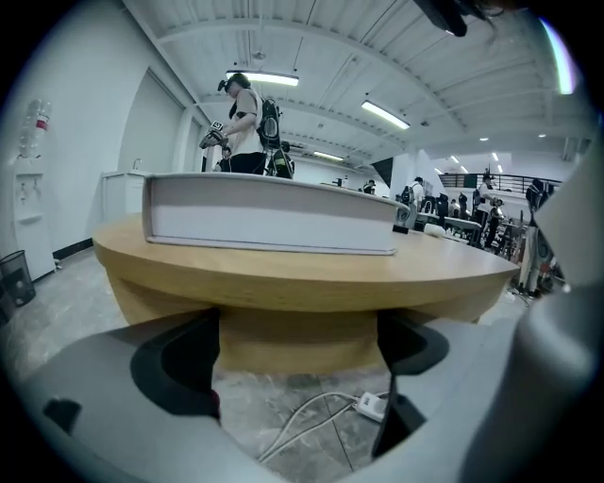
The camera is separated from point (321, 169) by 5.05 m.
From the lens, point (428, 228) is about 0.43 m away.
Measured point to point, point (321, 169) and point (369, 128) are 2.38 m apart.
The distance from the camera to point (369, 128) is 2.89 m.
